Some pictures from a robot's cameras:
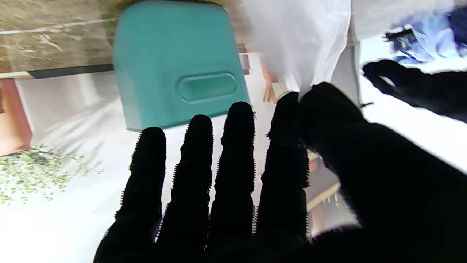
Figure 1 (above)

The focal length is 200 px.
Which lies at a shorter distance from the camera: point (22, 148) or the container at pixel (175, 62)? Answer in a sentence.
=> From the camera's viewpoint, the closer of point (22, 148) and the container at pixel (175, 62) is the container at pixel (175, 62).
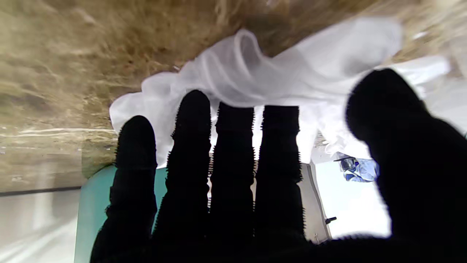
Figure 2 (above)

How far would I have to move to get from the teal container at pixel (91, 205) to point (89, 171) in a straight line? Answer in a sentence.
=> distance from the teal container at pixel (91, 205) to point (89, 171) is roughly 5.1 centimeters
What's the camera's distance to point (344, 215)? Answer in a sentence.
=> Measured from the camera, point (344, 215) is 106.1 centimeters away.
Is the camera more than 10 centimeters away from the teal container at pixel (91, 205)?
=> yes
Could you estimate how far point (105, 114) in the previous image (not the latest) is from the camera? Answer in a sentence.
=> The camera's distance to point (105, 114) in the previous image (not the latest) comes out to 50.5 centimeters.
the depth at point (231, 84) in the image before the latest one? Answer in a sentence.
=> Looking through the camera, point (231, 84) in the image before the latest one is about 26.1 centimeters away.
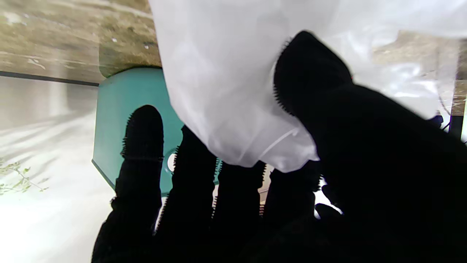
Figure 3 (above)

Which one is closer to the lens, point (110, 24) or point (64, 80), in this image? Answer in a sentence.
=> In the comparison between point (110, 24) and point (64, 80), the closer to the camera is point (110, 24).
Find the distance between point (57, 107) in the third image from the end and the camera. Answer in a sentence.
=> From the look of it, point (57, 107) in the third image from the end is 45.6 centimeters from the camera.
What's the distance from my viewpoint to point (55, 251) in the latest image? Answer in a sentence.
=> The camera sees point (55, 251) in the latest image at a depth of 47.9 centimeters.
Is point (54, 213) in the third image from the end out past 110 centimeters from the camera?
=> no
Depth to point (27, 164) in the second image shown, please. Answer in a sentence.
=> The distance between the lens and point (27, 164) in the second image shown is 20.9 centimeters.
